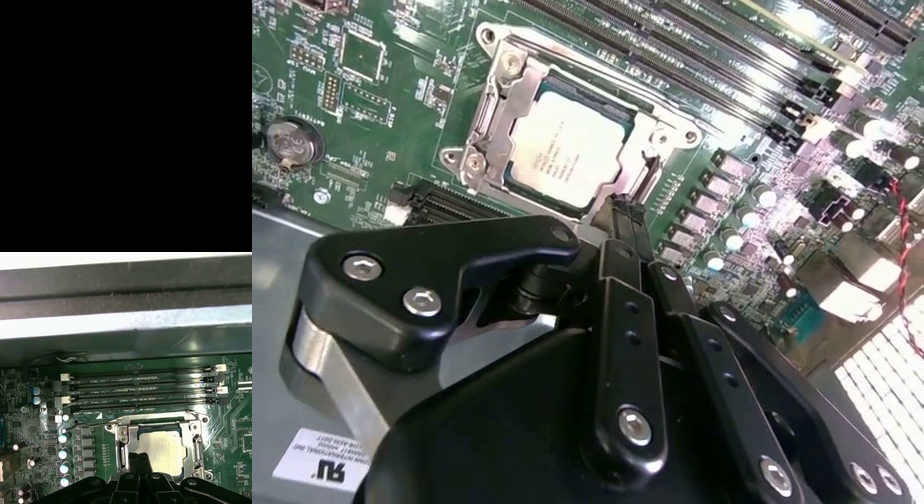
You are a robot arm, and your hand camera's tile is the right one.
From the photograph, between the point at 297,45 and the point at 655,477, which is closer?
the point at 655,477

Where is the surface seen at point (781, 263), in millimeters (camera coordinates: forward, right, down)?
(217, 102, 8)

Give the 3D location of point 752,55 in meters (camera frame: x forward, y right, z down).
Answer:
(0.162, 0.065, -0.077)

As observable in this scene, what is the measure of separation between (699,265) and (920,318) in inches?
3.82

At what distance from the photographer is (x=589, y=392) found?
70 millimetres

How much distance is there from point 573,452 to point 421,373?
30mm

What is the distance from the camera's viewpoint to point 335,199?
0.668 ft

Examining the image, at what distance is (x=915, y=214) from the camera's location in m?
0.186

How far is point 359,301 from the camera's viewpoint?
67mm

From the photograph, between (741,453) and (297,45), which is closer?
(741,453)

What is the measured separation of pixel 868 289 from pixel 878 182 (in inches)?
1.99

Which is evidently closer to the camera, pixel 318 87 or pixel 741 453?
pixel 741 453

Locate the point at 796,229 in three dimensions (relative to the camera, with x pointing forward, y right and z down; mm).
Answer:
(206, 104, -10)

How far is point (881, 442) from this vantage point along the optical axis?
0.565ft

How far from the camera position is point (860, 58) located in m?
0.162

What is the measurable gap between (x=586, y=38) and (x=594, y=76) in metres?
0.014

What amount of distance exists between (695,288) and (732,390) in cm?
14.9

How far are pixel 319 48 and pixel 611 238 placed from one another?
14.5 centimetres

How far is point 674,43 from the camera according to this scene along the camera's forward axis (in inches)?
6.36

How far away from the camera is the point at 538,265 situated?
0.346 feet

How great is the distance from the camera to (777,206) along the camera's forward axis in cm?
20.0
